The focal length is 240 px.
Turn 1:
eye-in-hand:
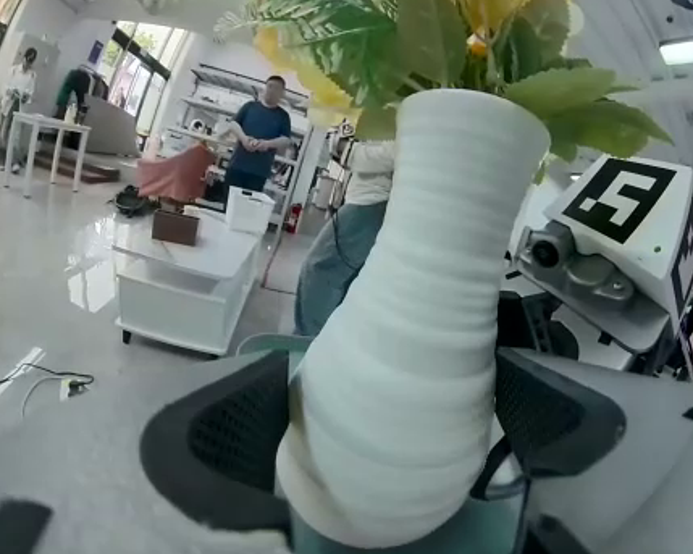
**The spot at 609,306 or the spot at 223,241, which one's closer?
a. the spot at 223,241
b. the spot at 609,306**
b

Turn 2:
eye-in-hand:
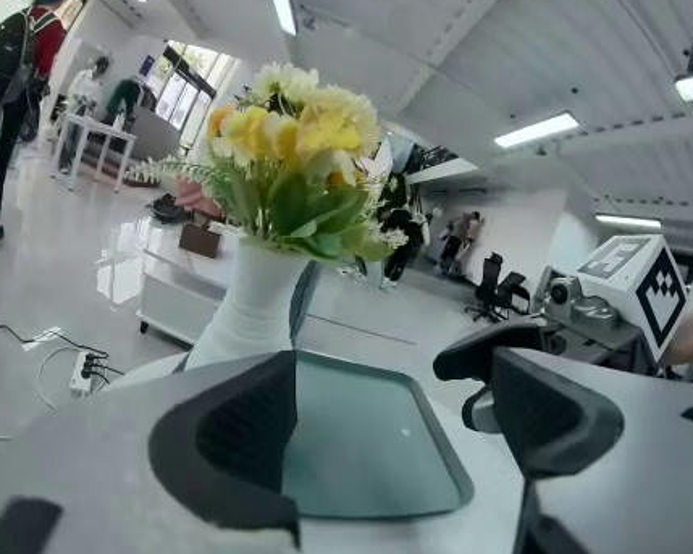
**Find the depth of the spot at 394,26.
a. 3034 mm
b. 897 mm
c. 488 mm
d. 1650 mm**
d

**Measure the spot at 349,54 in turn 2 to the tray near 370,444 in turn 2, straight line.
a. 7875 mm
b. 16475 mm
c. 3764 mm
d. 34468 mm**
c

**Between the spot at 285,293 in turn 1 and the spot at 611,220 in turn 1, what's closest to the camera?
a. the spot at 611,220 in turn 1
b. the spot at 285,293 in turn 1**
a

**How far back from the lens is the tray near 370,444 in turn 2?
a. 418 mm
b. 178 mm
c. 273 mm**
c

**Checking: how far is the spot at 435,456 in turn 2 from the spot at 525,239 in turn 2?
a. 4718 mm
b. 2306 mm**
a

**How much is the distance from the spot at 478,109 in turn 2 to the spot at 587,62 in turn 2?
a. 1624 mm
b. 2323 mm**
a

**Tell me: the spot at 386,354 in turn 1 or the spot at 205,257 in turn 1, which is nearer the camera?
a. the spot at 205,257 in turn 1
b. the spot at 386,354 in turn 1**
b

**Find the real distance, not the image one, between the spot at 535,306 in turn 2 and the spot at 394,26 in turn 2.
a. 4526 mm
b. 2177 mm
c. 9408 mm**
a

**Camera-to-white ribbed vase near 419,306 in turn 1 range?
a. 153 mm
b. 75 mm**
b

